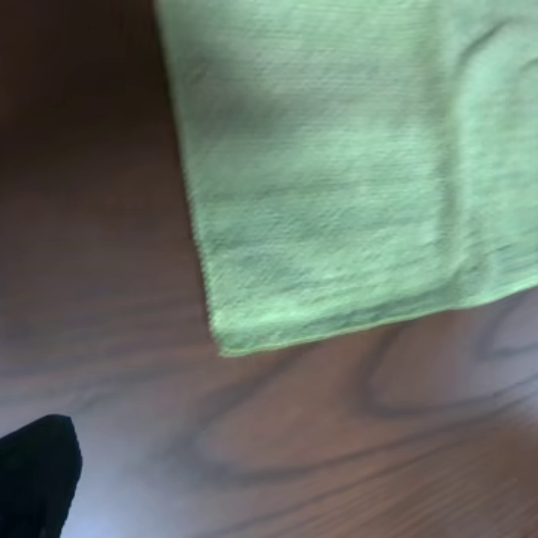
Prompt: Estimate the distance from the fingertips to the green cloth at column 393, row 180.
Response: 7.6 inches.

